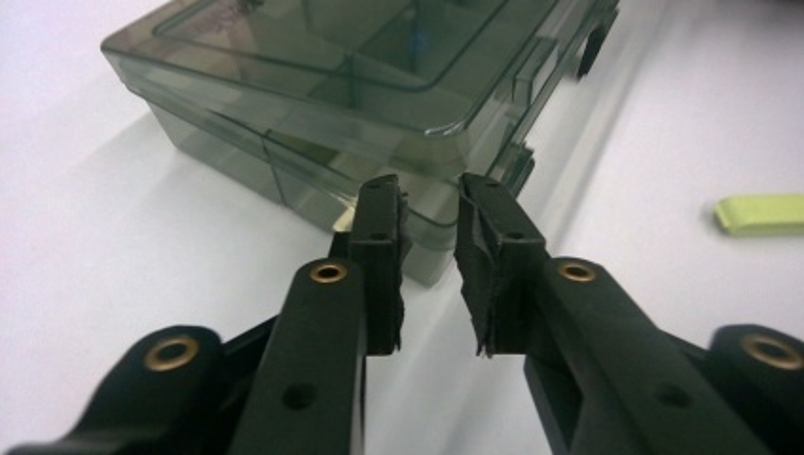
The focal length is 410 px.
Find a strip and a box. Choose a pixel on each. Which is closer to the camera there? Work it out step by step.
Strip: at (759, 215), depth ≈ 15.6 cm
Box: at (313, 86), depth ≈ 13.3 cm
Depths: 13.3 < 15.6
Closer: box
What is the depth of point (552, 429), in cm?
6.9
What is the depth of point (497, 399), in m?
0.125
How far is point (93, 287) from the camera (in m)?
0.140
